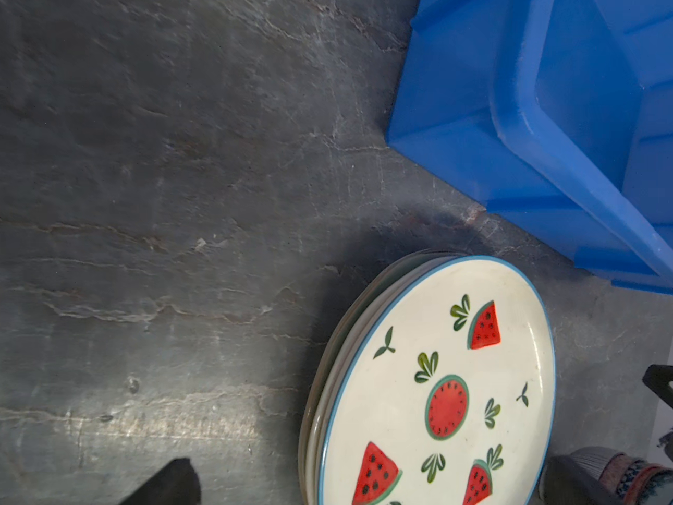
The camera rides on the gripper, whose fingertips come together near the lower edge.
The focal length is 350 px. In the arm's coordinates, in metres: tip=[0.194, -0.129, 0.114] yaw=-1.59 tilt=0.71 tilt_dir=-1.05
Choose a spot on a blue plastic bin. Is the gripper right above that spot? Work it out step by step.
Blue plastic bin: at (576, 92)
Where the gripper would land: (233, 365)
Error right in the picture: about 0.319 m
Error up in the picture: about 0.184 m
Picture right, in the arm's axes = (cos(yaw), sin(yaw)) = (cos(-1.59), sin(-1.59)) = (-0.019, -1.000)
Picture up, in the arm's axes = (-sin(yaw), cos(yaw)) = (1.000, -0.019)
Move = error right * picture right + error up * picture up = 0.319 * (-0.019, -1.000) + 0.184 * (1.000, -0.019) = (0.178, -0.322) m
New position = tip + move = (0.194, -0.129) + (0.178, -0.322) = (0.372, -0.451) m
Distance to move = sqrt(0.178^2 + (-0.322)^2) = 0.368 m
Lined up (within 0.02 m)? 0.368 >= 0.02, so no
